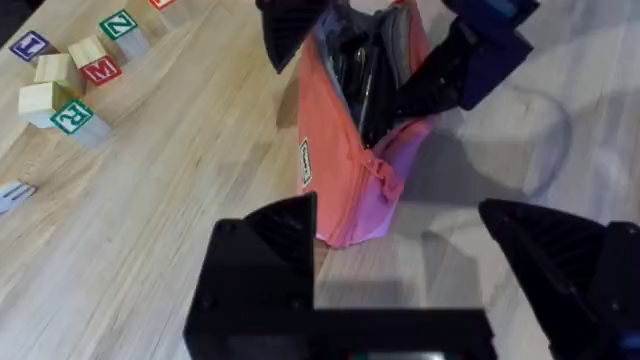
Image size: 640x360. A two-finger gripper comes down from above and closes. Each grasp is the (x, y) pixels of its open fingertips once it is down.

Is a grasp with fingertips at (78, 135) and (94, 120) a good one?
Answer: No

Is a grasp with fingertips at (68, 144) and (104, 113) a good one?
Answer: Yes

